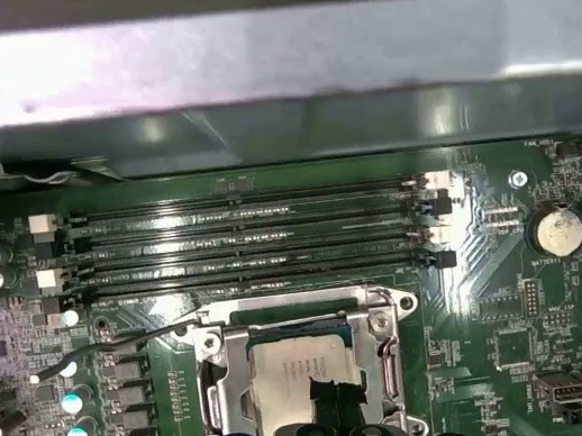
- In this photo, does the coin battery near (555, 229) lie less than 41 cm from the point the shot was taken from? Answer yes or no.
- Yes
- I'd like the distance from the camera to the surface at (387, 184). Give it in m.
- It's 0.183 m away.
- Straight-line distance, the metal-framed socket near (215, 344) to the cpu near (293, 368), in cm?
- It's about 3.4 cm.
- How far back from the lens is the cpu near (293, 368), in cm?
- About 17.9 cm.
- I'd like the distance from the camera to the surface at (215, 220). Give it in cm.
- The surface at (215, 220) sits about 18.4 cm away.
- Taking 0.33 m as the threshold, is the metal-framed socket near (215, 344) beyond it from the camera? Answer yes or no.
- No
